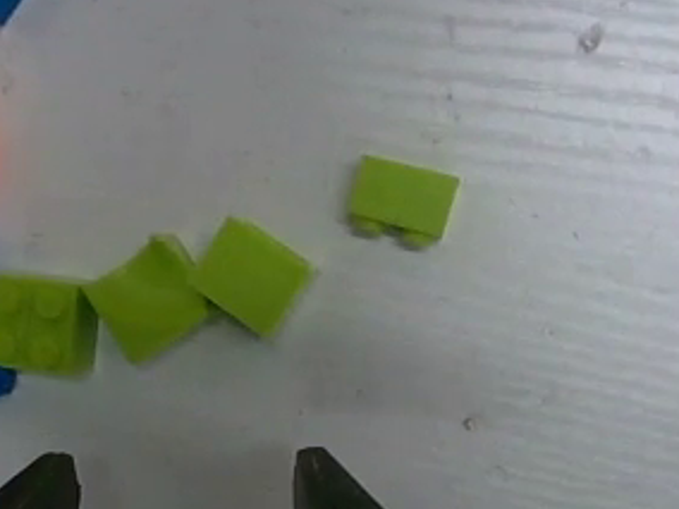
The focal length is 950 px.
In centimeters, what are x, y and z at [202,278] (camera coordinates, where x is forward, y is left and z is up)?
(14.8, 2.2, -0.4)

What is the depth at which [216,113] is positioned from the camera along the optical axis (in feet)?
0.536

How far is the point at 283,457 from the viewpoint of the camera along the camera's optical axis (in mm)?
162

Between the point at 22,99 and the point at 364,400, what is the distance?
3.17 inches

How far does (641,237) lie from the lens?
6.20 inches

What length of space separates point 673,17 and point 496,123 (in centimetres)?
3.0

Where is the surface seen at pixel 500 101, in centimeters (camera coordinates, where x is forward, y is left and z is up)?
(16.0, -2.5, 2.4)

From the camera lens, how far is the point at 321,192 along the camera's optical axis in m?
0.162

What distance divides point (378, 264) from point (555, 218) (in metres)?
0.029

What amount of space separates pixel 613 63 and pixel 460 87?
0.024 metres

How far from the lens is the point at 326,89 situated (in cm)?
16.2

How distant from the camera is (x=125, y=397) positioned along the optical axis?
0.164 meters

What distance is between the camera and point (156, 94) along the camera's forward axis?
164 mm

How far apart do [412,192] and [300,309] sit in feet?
0.091

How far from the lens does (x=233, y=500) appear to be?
0.533 feet

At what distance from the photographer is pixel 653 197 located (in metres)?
0.158

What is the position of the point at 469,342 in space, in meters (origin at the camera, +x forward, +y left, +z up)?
(0.160, -0.021, -0.015)

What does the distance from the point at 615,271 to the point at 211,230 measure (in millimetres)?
66
